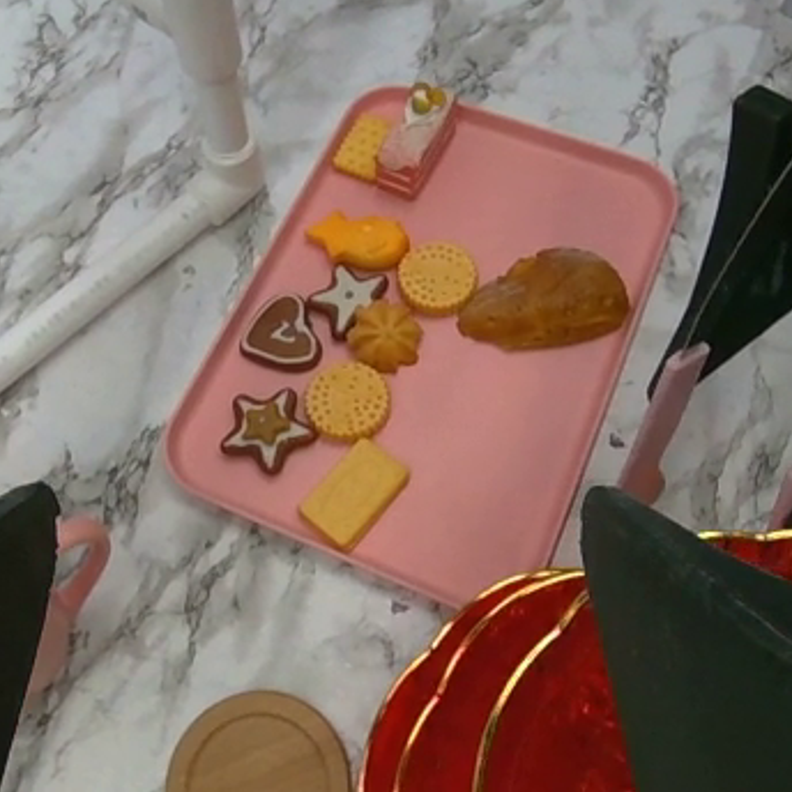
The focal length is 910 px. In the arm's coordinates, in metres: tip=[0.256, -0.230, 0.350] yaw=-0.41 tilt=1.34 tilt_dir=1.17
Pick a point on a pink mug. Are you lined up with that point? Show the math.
Pink mug: pixel (86, 532)
Going straight down, the gripper lands at: (383, 736)
Error right in the picture ≈ -0.133 m
Error up in the picture ≈ 0.080 m
Picture right, in the arm's axes = (cos(yaw), sin(yaw)) = (cos(-0.41), sin(-0.41)) = (0.917, -0.399)
Picture up, in the arm's axes = (-sin(yaw), cos(yaw)) = (0.399, 0.917)
Move = error right * picture right + error up * picture up = -0.133 * (0.917, -0.399) + 0.080 * (0.399, 0.917) = (-0.090, 0.126) m
New position = tip + move = (0.256, -0.230) + (-0.090, 0.126) = (0.166, -0.104) m
Distance to move = sqrt((-0.090)^2 + 0.126^2) = 0.155 m
Lined up (within 0.02 m)? 0.155 >= 0.02, so no
